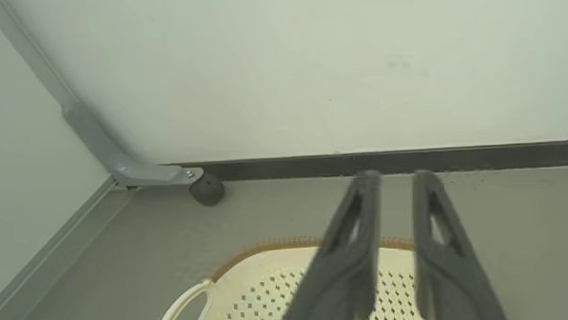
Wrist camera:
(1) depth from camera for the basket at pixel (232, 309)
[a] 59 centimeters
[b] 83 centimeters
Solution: [a] 59 centimeters
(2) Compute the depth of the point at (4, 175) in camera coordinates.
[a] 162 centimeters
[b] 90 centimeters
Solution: [b] 90 centimeters
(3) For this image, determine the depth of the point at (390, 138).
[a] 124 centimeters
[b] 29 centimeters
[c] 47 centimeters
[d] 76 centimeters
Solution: [d] 76 centimeters
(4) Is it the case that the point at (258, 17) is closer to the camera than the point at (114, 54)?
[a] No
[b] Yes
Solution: [b] Yes
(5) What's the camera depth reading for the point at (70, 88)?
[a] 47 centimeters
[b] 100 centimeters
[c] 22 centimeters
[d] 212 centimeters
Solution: [b] 100 centimeters
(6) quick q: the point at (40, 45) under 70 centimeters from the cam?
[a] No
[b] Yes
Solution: [a] No
